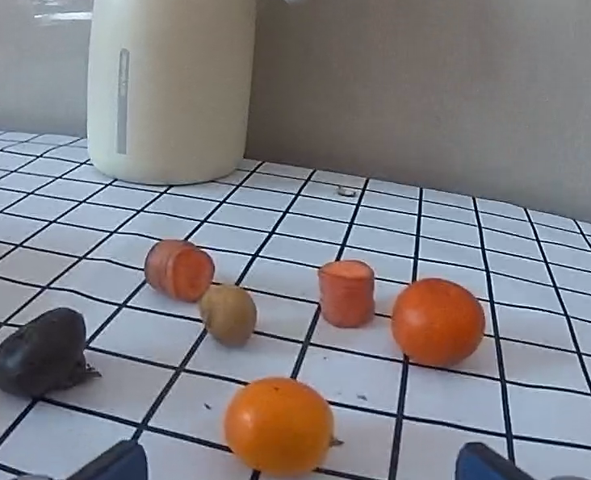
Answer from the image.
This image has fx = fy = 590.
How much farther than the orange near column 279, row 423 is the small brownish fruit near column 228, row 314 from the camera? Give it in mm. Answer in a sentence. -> Relative to the orange near column 279, row 423, the small brownish fruit near column 228, row 314 is further back by 73 millimetres.
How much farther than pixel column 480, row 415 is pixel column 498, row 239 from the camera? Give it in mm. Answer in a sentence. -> Relative to pixel column 480, row 415, pixel column 498, row 239 is further back by 191 millimetres.
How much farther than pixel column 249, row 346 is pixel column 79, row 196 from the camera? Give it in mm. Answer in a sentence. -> Relative to pixel column 249, row 346, pixel column 79, row 196 is further back by 154 millimetres.
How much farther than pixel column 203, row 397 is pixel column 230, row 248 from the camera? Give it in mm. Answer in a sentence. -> Relative to pixel column 203, row 397, pixel column 230, row 248 is further back by 132 millimetres.
